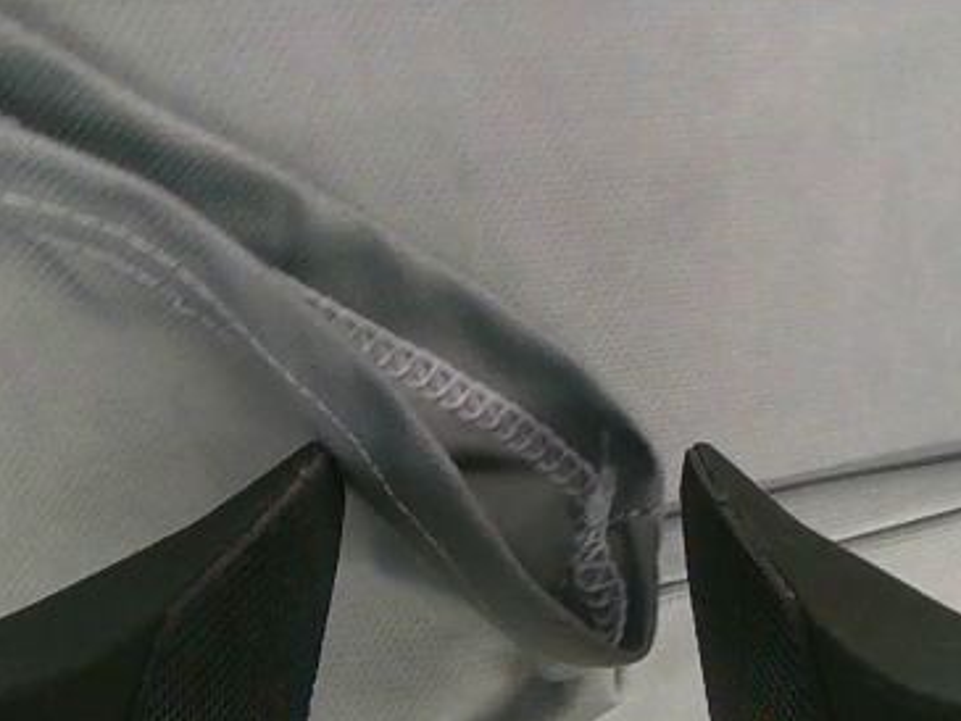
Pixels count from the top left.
<question>fingertips—the dark grey t-shirt at pixel (43, 401) distance?
(A) 5.1 inches
(B) 1.4 inches
(C) 2.6 inches</question>
<answer>(C)</answer>
